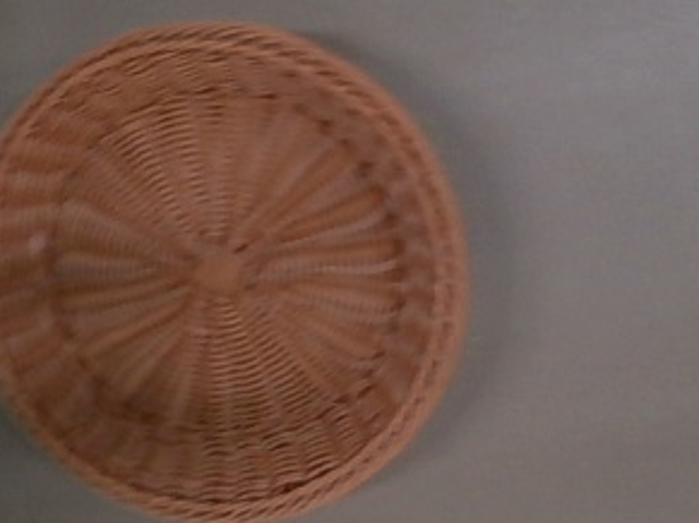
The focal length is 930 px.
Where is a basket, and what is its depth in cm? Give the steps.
Location: (214, 257)
Endpoints: (214, 25), (214, 519)
Size in pixels = 519 - 25 = 494 px
True size ≈ 29.1 cm
Depth = focal length * true size / size in pixels = 930 * 29.1 / 494 = 54.8 cm
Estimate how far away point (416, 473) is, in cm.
60.3
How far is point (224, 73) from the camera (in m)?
0.537
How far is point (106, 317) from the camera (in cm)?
58.6
